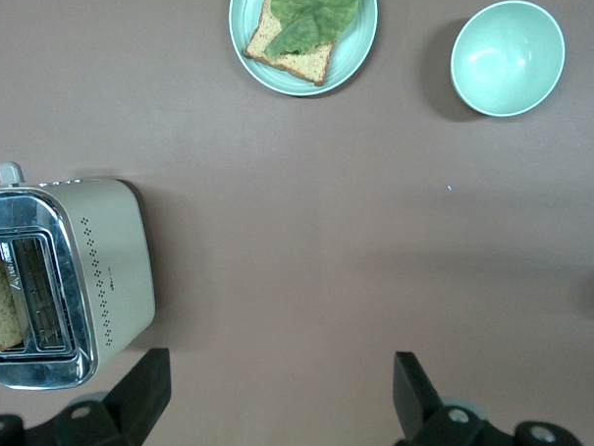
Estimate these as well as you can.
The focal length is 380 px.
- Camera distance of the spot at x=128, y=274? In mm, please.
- It's roughly 534 mm from the lens.
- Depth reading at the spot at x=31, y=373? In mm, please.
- Close to 473 mm.
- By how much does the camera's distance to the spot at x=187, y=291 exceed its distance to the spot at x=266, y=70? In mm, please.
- Around 86 mm deeper.
